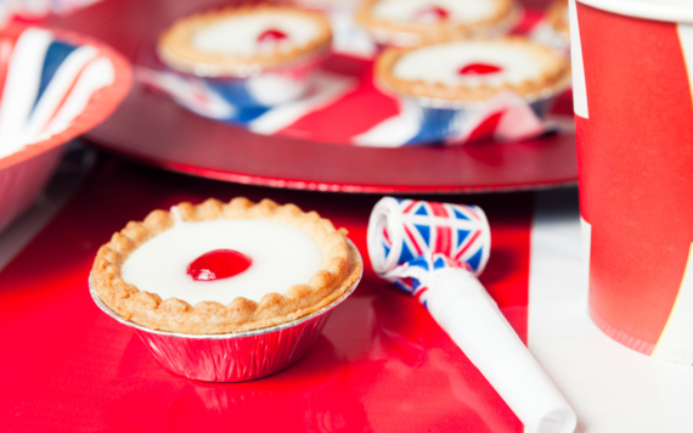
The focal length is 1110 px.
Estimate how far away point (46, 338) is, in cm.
31.0
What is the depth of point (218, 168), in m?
0.366
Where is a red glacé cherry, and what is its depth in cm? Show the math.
Location: (218, 265)
Opposite edges: (187, 270), (252, 259)
Span in pixels = √((252 − 187)² + (270 − 259)²) = 66 px
Actual span ≈ 1.7 cm
Depth = focal length × actual span ÷ span in pixels = 1110 × 1.7 ÷ 66 = 28.6 cm
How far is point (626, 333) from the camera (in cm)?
29.6
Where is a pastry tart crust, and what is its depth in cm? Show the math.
Location: (241, 307)
Opposite edges: (93, 282), (360, 263)
Span in pixels = √((360 − 93)² + (282 − 263)²) = 268 px
Actual span ≈ 6.7 cm
Depth = focal length × actual span ÷ span in pixels = 1110 × 6.7 ÷ 268 = 27.8 cm
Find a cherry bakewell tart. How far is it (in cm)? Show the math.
Location: (224, 266)
Opposite edges: (90, 276), (360, 259)
Span in pixels = √((360 − 90)² + (276 − 259)²) = 271 px
Actual span ≈ 7.1 cm
Depth = focal length × actual span ÷ span in pixels = 1110 × 7.1 ÷ 271 = 29.1 cm
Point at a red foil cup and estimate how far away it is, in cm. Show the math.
Location: (232, 346)
Opposite edges: (103, 311), (315, 341)
Span in pixels = √((315 − 103)² + (341 − 311)²) = 214 px
Actual span ≈ 5.4 cm
Depth = focal length × actual span ÷ span in pixels = 1110 × 5.4 ÷ 214 = 28.0 cm
